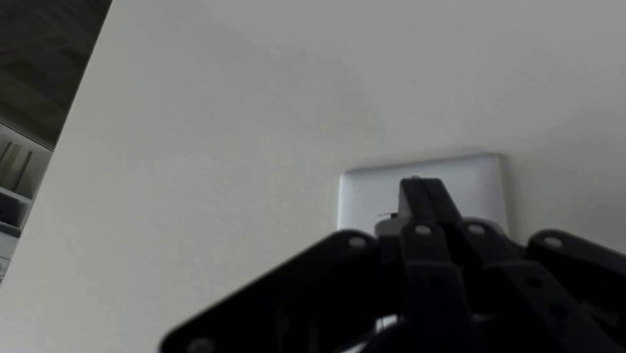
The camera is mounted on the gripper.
<question>Point to the pale wall.</question>
<answer>(229, 100)</answer>
<question>Estimate the camera's range to the white switch plate.</question>
<answer>~20.5 centimeters</answer>
<question>Need depth of the surface at (257, 198) from the camera.</question>
<answer>~24.9 centimeters</answer>
<question>What's the camera depth reading for the surface at (77, 158)?</question>
<answer>~31.6 centimeters</answer>
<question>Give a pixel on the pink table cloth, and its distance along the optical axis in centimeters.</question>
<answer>This photo doesn't show any pink table cloth.</answer>
